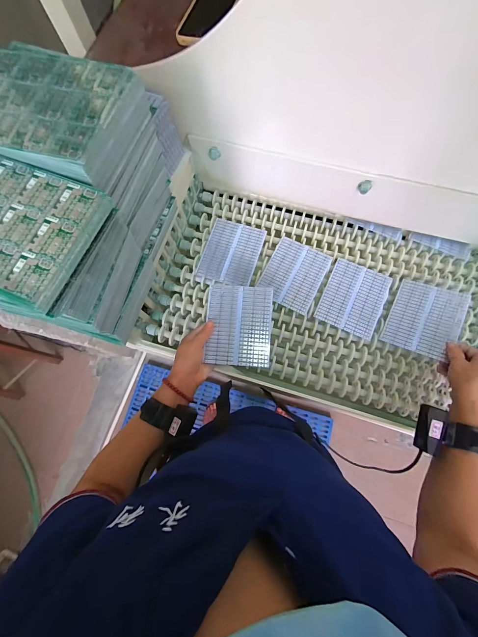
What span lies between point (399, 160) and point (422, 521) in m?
0.651

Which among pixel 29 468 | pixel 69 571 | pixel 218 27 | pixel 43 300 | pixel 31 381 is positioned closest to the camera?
pixel 69 571

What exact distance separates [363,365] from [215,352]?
29.9cm

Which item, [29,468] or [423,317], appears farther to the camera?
[29,468]

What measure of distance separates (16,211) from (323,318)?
1.653 ft

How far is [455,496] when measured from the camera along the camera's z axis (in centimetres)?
37.9

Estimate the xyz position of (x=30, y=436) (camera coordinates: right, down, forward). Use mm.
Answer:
(-997, 564, 1307)

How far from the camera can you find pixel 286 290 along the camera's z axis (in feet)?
1.888

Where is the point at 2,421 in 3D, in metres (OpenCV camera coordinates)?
(-1.160, 0.504, 1.340)

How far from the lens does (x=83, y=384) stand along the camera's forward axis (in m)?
1.373

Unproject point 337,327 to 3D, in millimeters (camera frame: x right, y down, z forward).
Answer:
(199, 17, 554)

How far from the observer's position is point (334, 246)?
610 millimetres

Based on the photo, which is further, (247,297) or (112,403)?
(112,403)

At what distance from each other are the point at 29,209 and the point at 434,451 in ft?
2.034

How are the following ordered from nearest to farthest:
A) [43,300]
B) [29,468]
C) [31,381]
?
[43,300] → [29,468] → [31,381]

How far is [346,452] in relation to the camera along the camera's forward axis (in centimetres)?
128.8

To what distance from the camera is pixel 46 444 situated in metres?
1.259

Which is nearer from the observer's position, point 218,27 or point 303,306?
point 218,27

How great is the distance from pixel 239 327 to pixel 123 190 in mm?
278

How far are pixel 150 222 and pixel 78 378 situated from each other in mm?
1215

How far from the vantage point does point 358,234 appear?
0.622 m

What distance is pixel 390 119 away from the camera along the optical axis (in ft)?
1.735

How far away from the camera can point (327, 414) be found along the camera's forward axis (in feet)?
4.350
